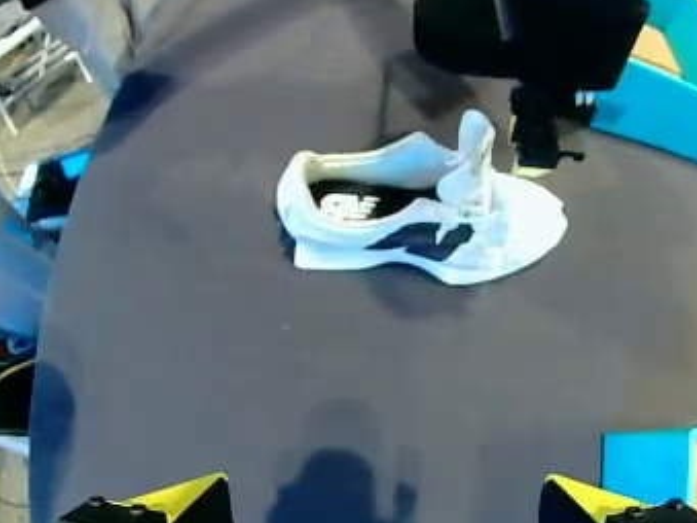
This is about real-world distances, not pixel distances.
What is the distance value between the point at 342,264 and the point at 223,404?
0.596 ft

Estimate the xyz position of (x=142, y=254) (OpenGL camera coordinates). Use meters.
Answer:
(-0.231, 0.014, -0.448)

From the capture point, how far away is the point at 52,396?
0.390 meters

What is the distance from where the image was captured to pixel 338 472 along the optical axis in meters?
0.369

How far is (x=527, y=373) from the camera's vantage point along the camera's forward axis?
40.1 centimetres

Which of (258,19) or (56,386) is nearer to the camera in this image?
(56,386)

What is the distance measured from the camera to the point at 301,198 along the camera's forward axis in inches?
14.13

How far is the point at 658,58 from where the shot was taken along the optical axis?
0.595 m

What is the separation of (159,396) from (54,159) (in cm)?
97.6

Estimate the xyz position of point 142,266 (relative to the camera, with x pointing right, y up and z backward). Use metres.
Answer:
(-0.228, 0.001, -0.443)

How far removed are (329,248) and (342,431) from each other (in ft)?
0.569

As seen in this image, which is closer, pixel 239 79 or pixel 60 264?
pixel 60 264

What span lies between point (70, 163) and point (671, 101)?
1.293 metres

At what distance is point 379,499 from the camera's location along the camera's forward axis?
35.9 cm

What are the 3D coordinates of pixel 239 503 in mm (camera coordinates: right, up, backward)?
(-109, -225, -357)

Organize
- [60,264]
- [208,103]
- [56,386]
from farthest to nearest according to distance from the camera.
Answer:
1. [208,103]
2. [60,264]
3. [56,386]

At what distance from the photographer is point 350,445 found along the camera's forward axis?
378 mm

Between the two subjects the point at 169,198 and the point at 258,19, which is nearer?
the point at 169,198

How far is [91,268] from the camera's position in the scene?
443 millimetres

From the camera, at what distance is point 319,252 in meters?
0.424

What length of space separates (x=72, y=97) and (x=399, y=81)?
172.9cm

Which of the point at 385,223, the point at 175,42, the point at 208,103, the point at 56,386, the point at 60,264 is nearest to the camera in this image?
the point at 385,223

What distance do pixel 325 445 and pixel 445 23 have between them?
13.91 inches
